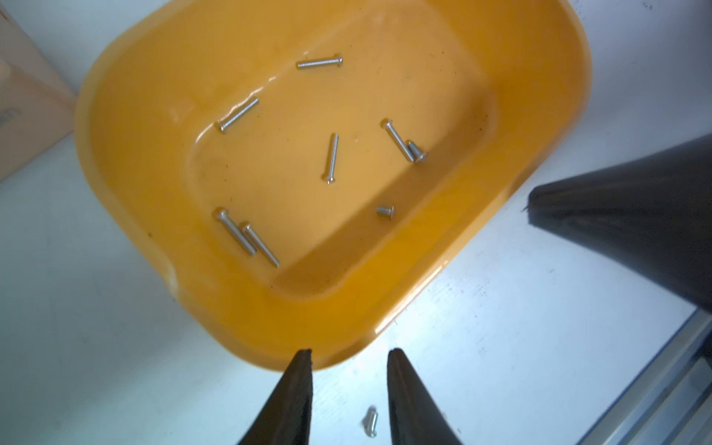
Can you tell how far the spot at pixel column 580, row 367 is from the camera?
8.0 inches
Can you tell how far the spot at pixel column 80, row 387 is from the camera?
5.9 inches
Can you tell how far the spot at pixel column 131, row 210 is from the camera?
4.1 inches
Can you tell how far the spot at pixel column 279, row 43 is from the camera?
6.4 inches
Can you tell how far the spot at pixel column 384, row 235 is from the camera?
7.1 inches
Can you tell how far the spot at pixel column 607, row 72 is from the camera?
8.9 inches
